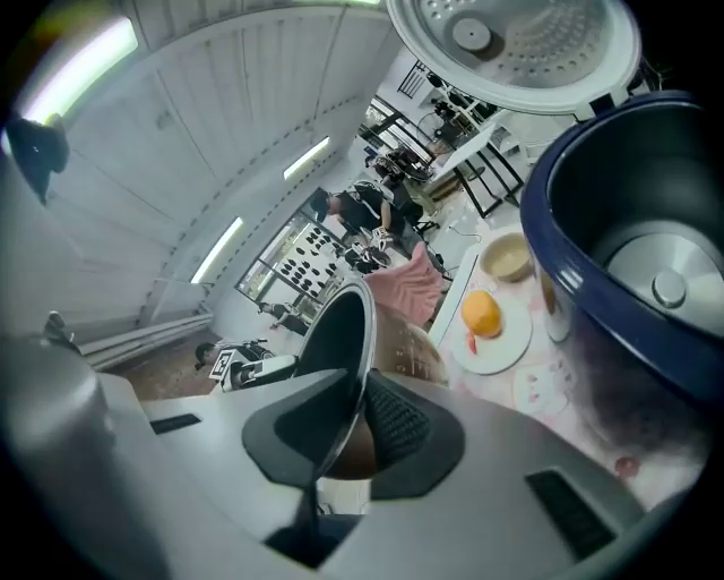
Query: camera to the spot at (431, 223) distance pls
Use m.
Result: 2.66 metres
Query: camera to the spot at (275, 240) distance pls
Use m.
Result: 4.13 metres
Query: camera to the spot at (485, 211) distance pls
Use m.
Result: 1.63 metres
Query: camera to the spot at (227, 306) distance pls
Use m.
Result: 3.73 metres
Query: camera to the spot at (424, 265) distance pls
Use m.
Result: 1.22 metres
